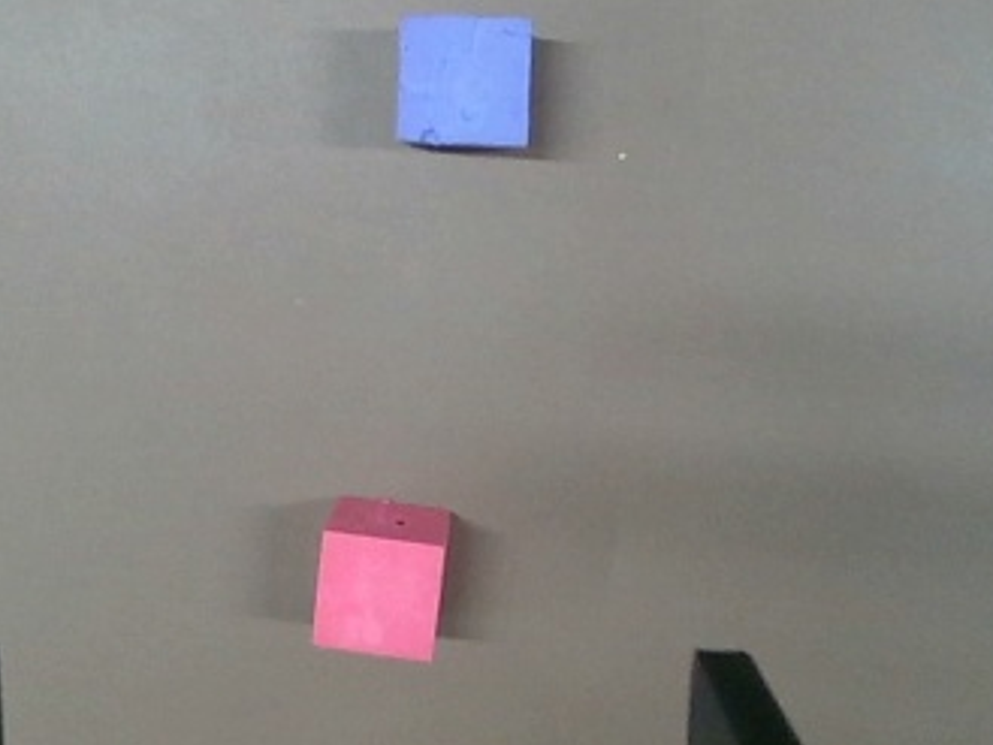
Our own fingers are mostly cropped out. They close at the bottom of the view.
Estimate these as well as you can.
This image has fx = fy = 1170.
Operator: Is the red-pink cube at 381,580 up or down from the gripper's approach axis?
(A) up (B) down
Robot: B
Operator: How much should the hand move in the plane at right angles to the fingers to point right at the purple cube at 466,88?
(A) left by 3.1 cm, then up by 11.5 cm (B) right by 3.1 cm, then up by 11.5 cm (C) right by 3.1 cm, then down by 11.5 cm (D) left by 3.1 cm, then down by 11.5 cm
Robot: B
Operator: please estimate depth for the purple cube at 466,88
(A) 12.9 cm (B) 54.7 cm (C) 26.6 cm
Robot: B
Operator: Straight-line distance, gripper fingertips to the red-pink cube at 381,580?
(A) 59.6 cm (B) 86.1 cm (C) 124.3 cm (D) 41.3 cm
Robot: D
